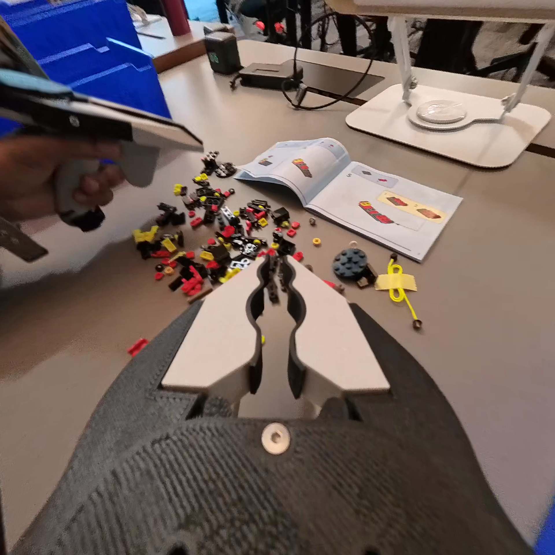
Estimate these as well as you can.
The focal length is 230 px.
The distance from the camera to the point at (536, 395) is 5.9 inches.
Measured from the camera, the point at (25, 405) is 7.5 inches away.
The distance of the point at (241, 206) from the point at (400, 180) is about 7.6 inches.
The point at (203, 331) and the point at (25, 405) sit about 9.0 inches from each other.
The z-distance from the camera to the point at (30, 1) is 31.2 inches.
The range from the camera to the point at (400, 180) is 10.8 inches.
